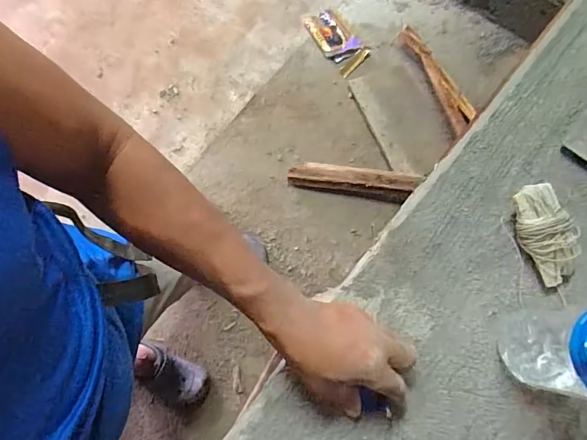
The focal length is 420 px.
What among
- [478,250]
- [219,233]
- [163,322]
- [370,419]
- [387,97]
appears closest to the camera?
[219,233]

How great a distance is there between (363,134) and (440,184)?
93.9 cm

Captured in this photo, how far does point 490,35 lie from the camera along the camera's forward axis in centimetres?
155.5

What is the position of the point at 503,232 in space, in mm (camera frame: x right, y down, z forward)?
(236, 13, 492)

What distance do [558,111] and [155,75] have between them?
1300 millimetres

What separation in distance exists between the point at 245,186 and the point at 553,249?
1020 mm

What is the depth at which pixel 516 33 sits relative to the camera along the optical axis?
1.55m

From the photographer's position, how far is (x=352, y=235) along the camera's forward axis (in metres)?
1.35

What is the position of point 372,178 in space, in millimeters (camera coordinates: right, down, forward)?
(243, -133, 1322)

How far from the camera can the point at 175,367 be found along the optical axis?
1.15 metres

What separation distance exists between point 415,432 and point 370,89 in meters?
1.15

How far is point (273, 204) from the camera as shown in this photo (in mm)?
1358

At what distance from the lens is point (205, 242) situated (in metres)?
0.36

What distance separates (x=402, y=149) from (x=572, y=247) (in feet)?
3.11

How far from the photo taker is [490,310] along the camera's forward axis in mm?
473

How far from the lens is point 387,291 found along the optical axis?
473mm

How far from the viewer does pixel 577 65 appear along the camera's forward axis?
0.55 metres

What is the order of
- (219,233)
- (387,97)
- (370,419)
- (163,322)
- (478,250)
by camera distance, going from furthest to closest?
(387,97), (163,322), (478,250), (370,419), (219,233)

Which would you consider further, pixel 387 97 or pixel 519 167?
pixel 387 97

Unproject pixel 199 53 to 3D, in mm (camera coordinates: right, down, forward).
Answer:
(-337, -597, 1436)

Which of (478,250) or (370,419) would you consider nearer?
(370,419)

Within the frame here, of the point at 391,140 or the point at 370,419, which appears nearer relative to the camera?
the point at 370,419

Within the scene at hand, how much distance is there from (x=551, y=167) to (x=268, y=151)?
98.1 centimetres
